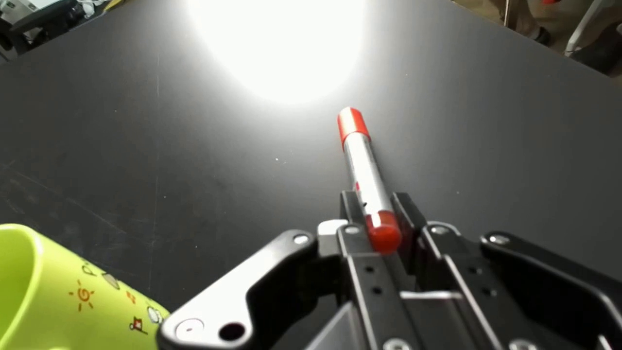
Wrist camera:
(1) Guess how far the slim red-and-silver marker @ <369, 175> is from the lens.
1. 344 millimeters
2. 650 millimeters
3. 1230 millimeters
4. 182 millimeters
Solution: 4. 182 millimeters
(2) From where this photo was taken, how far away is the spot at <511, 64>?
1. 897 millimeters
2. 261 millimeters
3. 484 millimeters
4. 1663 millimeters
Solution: 2. 261 millimeters
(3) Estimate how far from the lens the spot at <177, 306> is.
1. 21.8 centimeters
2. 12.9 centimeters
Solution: 1. 21.8 centimeters
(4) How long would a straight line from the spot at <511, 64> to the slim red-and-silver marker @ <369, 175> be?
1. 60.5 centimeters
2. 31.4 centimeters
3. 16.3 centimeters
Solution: 3. 16.3 centimeters
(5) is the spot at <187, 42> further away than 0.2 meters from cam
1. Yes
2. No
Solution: 1. Yes
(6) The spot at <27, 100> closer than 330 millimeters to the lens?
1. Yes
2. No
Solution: 2. No
